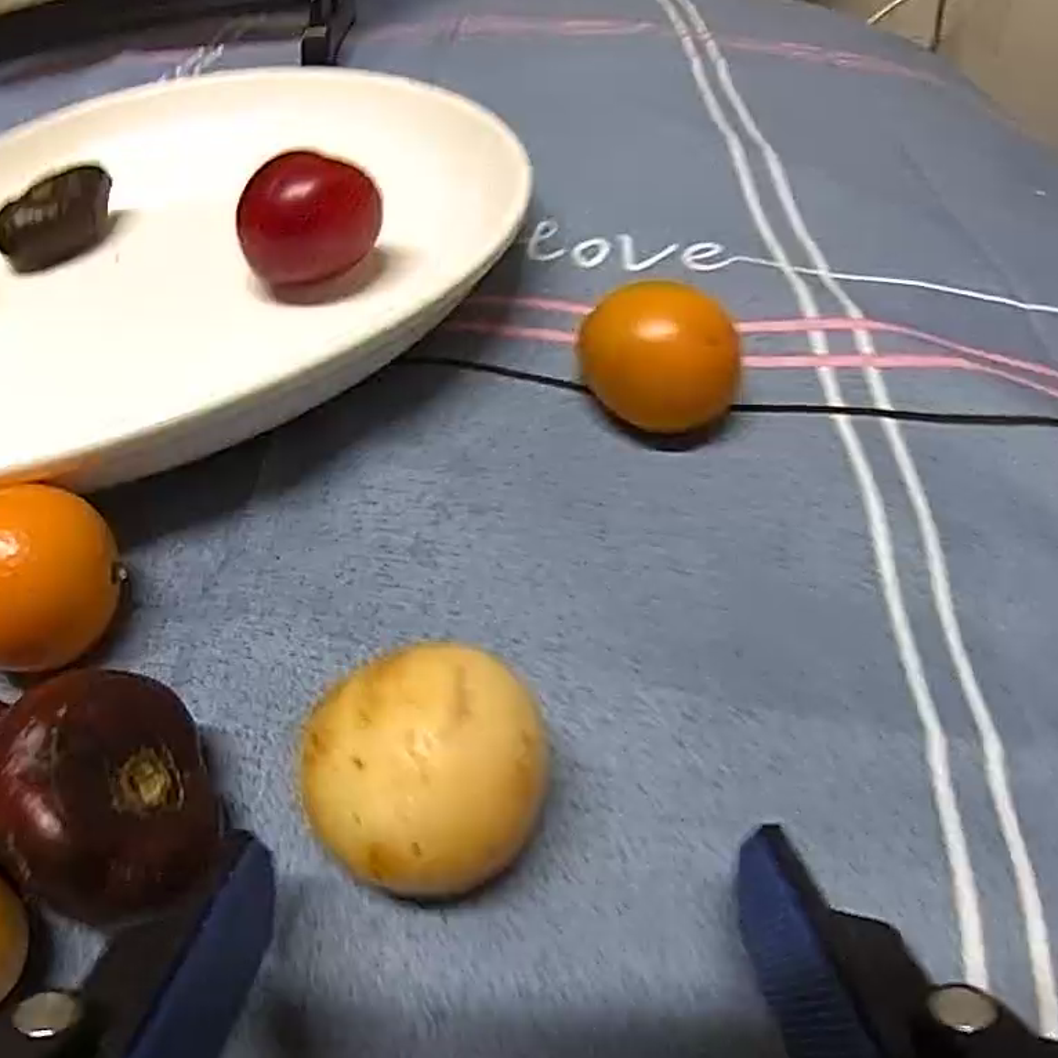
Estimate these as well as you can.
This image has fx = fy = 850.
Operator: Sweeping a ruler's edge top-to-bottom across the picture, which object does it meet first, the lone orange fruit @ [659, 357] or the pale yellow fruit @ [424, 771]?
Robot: The lone orange fruit
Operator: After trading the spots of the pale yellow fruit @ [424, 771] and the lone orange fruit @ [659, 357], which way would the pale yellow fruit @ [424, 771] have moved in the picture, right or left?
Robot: Right
